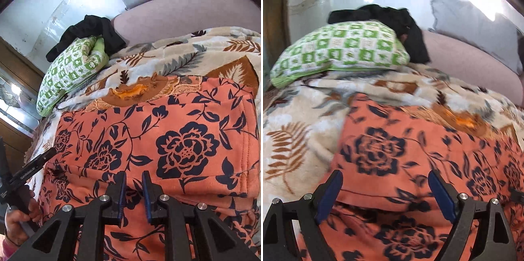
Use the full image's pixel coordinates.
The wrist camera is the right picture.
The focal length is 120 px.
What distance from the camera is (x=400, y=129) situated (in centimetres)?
19.0

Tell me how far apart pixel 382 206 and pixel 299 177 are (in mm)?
128

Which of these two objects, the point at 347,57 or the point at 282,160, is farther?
the point at 347,57

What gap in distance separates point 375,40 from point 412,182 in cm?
36.9

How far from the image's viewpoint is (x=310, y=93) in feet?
0.925

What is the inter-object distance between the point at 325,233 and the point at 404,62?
1.414 feet

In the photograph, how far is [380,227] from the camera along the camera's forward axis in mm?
101

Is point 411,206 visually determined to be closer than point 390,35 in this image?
Yes

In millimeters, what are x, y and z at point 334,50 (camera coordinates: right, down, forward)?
(-167, -241, 276)

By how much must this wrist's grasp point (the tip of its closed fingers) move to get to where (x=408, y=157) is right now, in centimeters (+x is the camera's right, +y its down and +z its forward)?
(3.0, -0.8, 2.7)

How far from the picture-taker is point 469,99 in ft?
1.141

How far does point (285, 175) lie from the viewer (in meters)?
0.125

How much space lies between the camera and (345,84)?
0.960 feet

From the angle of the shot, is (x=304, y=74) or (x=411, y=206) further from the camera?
(x=304, y=74)

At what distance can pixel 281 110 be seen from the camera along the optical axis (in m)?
0.239

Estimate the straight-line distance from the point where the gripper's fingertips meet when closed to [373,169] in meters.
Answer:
0.015

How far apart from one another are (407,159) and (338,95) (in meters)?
0.248

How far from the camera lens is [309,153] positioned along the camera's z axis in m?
0.164

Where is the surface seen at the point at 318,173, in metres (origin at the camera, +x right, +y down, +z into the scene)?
(-0.106, 0.060, 0.144)

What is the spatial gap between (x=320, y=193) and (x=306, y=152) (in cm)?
13.7

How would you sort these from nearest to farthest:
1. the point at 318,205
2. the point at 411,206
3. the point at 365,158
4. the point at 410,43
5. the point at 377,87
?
1. the point at 318,205
2. the point at 411,206
3. the point at 365,158
4. the point at 377,87
5. the point at 410,43

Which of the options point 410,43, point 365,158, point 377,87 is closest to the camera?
point 365,158

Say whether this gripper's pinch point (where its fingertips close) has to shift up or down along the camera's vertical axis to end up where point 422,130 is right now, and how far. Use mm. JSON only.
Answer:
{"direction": "up", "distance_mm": 43}

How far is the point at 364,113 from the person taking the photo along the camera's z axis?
7.46 inches

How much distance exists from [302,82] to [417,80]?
0.398 meters

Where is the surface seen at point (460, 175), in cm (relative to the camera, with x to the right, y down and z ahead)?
(10.1, 6.4, 15.4)

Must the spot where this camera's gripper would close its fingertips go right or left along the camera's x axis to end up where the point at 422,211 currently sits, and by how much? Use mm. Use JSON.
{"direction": "right", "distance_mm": 48}
